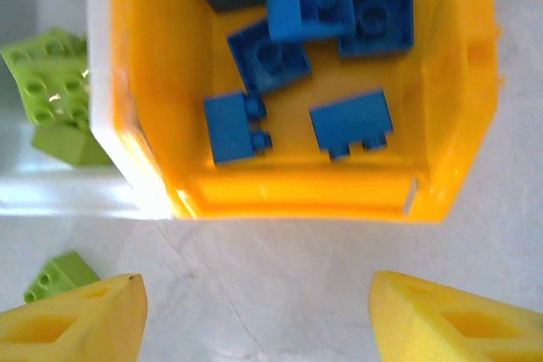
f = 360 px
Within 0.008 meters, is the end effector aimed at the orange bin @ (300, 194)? no
